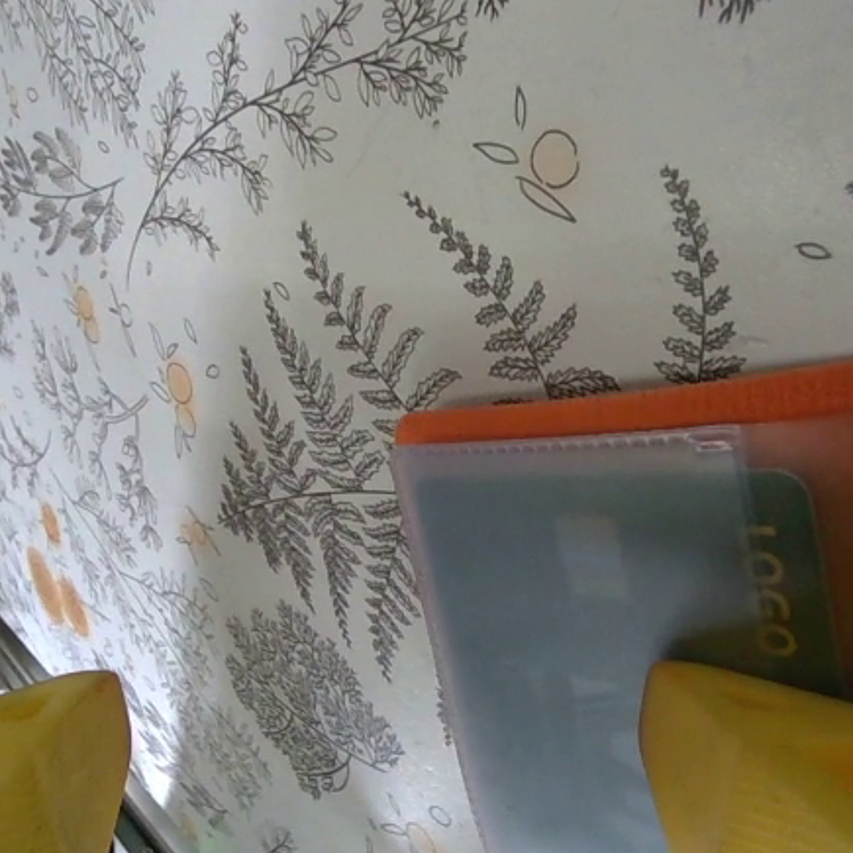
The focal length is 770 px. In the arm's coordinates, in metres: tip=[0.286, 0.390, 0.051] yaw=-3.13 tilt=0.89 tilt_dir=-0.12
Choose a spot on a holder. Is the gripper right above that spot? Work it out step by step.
Holder: at (587, 571)
Where the gripper would land: (515, 628)
Error right in the image ≈ 0.010 m
Error up in the image ≈ 0.013 m
Image right, in the arm's axes = (cos(yaw), sin(yaw)) = (cos(-3.13), sin(-3.13)) = (-1.000, -0.012)
Image up, in the arm's axes = (-sin(yaw), cos(yaw)) = (0.012, -1.000)
Move = error right × image right + error up × image up = 0.010 × (-1.000, -0.012) + 0.013 × (0.012, -1.000) = (-0.010, -0.013) m
Goal = tip + move = (0.286, 0.390) + (-0.010, -0.013) = (0.276, 0.377) m
Length of the move = √((-0.010)² + (-0.013)²) = 0.016 m
Lined up (within 0.02 m)? 0.016 < 0.02, so yes
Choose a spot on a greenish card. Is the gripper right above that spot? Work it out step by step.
Greenish card: at (777, 593)
Where the gripper would land: (515, 628)
Error right in the image ≈ 0.031 m
Error up in the image ≈ 0.019 m
Image right, in the arm's axes = (cos(yaw), sin(yaw)) = (cos(-3.13), sin(-3.13)) = (-1.000, -0.012)
Image up, in the arm's axes = (-sin(yaw), cos(yaw)) = (0.012, -1.000)
Move = error right × image right + error up × image up = 0.031 × (-1.000, -0.012) + 0.019 × (0.012, -1.000) = (-0.031, -0.019) m
Goal = tip + move = (0.286, 0.390) + (-0.031, -0.019) = (0.255, 0.371) m
Length of the move = √((-0.031)² + (-0.019)²) = 0.036 m
Lined up (within 0.02 m)? 0.036 ≥ 0.02, so no
